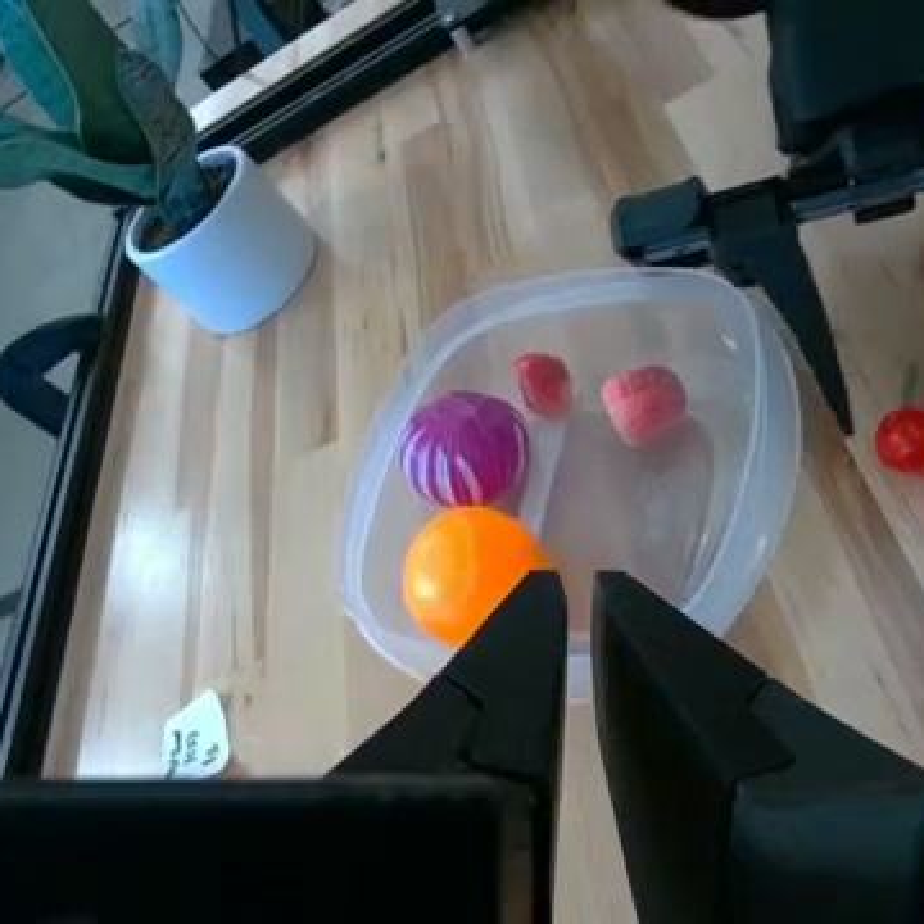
- With the photo rotated by two full turns, is the orange ball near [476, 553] to the right or left of the red fruit near [642, 393]?
- left
- An instruction says 'move ___ from the red fruit near [642, 393] to reach the orange ball' in the camera's view. Which word would make it wrong, left or right?
- right
- After rotating the image 180 degrees, would the red fruit near [642, 393] be shown higher than the orange ball?
- no
- After turning the picture upside down, would the red fruit near [642, 393] end up nearer the bottom edge than the orange ball?
- yes
